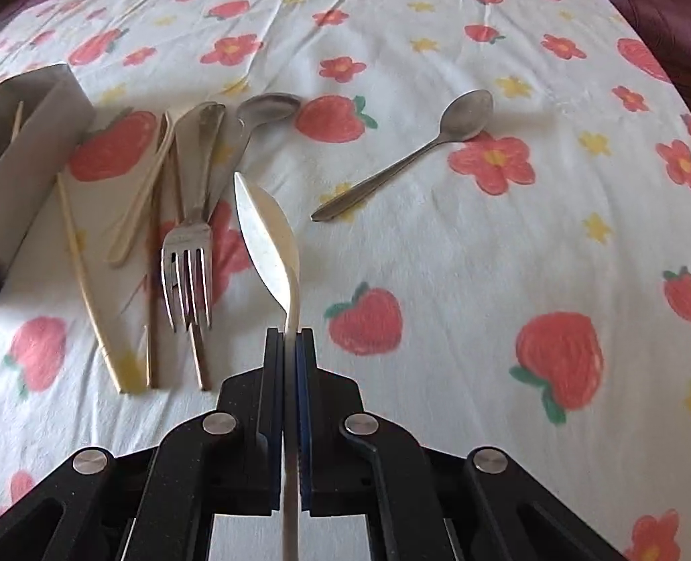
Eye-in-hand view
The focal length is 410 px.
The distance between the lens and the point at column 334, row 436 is 8.0 centimetres.
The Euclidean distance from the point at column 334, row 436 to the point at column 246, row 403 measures 2.2 centimetres.
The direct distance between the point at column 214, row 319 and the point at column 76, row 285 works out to 9.7 centimetres.
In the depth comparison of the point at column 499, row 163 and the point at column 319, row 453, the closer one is the point at column 319, row 453.
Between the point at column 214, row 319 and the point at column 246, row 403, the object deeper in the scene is the point at column 214, row 319.
